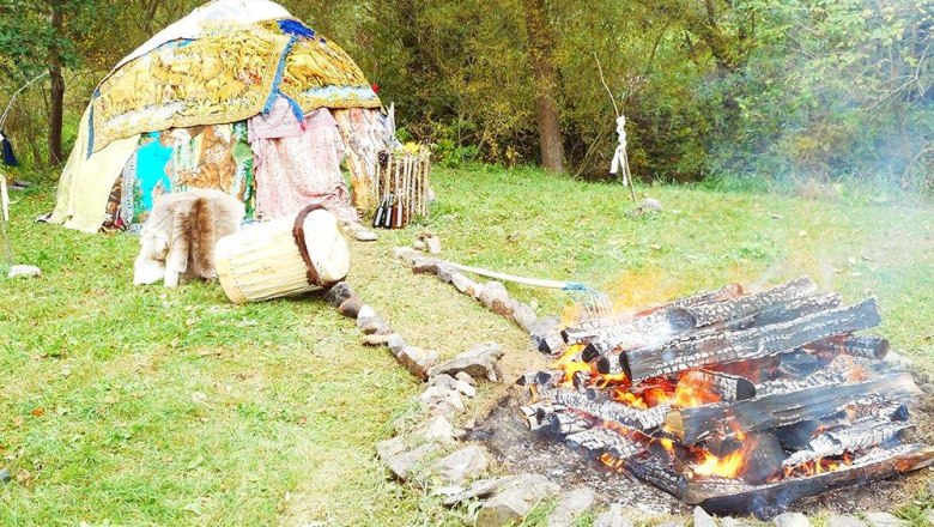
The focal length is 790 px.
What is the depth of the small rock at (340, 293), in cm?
658.2
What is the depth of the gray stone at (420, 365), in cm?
513.7
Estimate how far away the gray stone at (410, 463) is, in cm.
377.7
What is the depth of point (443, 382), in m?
4.707
